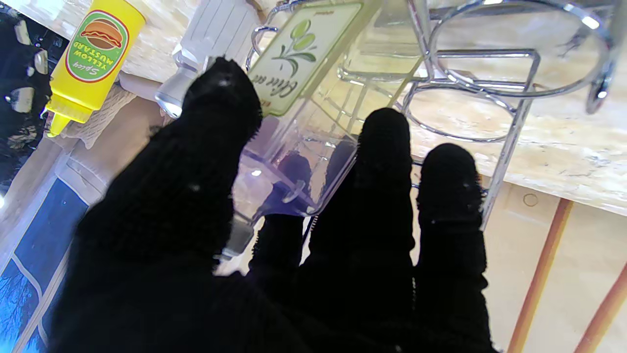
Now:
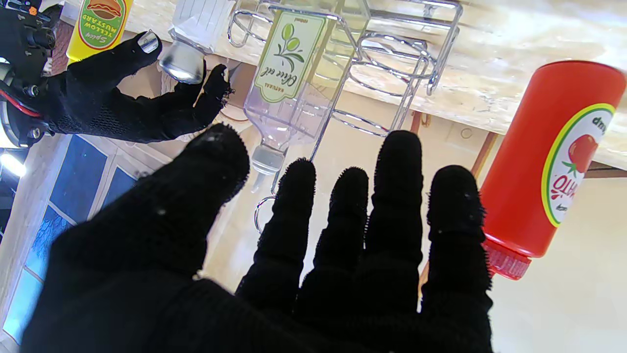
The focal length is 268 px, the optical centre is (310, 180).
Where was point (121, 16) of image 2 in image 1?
[121, 48]
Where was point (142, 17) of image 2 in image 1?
[151, 58]
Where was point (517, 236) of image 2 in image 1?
out of view
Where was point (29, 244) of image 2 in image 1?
out of view
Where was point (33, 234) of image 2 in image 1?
out of view
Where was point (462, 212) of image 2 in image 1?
on the gripper
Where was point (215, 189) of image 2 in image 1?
on the gripper
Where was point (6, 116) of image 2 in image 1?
out of view
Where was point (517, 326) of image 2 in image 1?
out of view
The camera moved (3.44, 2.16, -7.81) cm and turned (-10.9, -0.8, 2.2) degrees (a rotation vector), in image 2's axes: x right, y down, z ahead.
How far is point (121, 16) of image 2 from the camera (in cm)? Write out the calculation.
Match in image 1: (121, 48)
Lens distortion: small
With the camera's turn undone = (121, 48) rotated by (10.9, 0.8, -2.2) degrees = (98, -12)
Disparity in y = -12 - 16 = -28 px
Pixels from centre = -12 - 180 = -192 px
Depth = (focal length * move down - pixels from centre * move ahead) / disparity = (268 * 2.16 - (-192) * (-7.81)) / (-28) = (578.88 - 1499.52) / (-28) = -920.64 / (-28) = 32.9 cm
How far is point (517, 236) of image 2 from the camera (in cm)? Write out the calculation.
Match in image 1: out of view, so can't triangulate
Depth ≈ 15.8 cm
